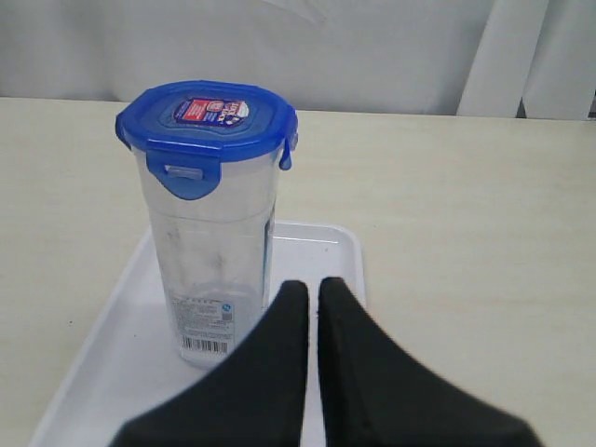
[request] Range to pixel (x=560, y=214)? No need to be exact. Tell me briefly.
[reply] About 52 cm.
[request] Say how far pixel (x=120, y=280) is from pixel (x=374, y=143). No need to be exact. Answer in a sentence.
[reply] It's about 39 cm.
[request] Can you see whether the container at (x=220, y=250) or the tray at (x=116, y=346) is farther from the camera? Tell me briefly.
[reply] Looks like the tray.
[request] Checking: how far is pixel (x=374, y=143) from my camera right now? No need to be exact. Answer in a sentence.
[reply] It's about 64 cm away.
[request] How far is pixel (x=562, y=118) from me, looking through this camera? No need to be exact. Answer in a sentence.
[reply] Its depth is about 74 cm.
